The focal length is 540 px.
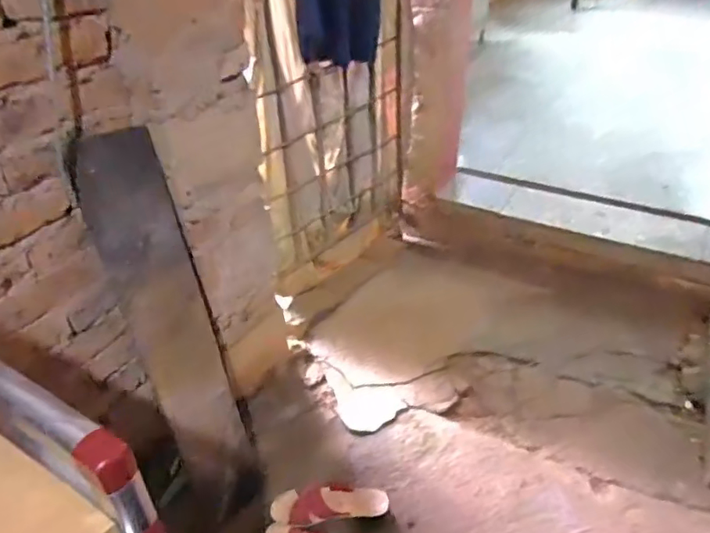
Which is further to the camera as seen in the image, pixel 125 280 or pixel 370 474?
pixel 370 474

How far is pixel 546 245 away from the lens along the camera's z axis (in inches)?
78.61

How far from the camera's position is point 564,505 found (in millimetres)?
1129

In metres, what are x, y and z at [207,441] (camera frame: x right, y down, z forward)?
(-0.278, 0.330, 0.995)

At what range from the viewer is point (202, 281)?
1.057 m

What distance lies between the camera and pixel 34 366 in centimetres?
89.6

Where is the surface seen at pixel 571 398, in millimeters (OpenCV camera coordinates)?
(590, 363, 1476)

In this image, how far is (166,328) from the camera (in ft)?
3.129

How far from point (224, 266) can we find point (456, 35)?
1.100m

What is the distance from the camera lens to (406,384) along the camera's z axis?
138.6 cm

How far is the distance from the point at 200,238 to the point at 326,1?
75.2 centimetres

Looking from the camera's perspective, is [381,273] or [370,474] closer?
[370,474]

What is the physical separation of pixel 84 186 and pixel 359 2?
0.955m

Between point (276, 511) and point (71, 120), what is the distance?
803 millimetres

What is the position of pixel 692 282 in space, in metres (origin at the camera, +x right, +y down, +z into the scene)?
(1.077, 0.054, 1.761)

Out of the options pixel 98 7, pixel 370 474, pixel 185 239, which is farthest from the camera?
pixel 370 474

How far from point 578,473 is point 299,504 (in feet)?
2.010

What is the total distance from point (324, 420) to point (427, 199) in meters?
0.962

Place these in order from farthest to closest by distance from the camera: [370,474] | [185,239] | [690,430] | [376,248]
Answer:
[376,248] → [690,430] → [370,474] → [185,239]

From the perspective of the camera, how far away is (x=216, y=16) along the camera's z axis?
93.5 cm

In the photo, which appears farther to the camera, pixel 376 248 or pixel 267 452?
pixel 376 248

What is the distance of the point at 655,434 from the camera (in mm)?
1326

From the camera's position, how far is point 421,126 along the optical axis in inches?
72.74
